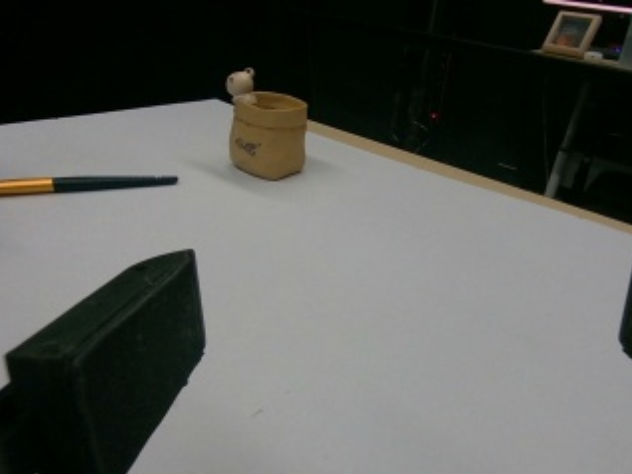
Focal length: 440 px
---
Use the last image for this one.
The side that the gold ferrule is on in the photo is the left.
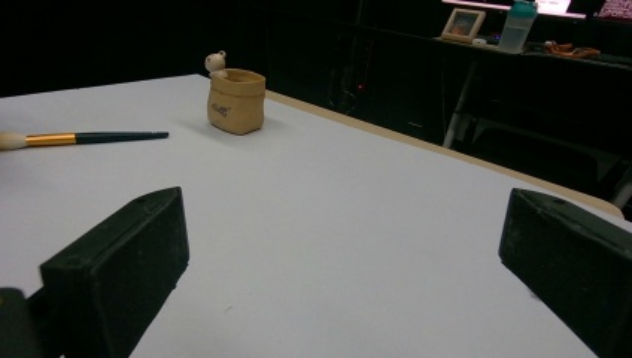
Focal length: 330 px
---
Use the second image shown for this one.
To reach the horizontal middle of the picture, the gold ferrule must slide right.
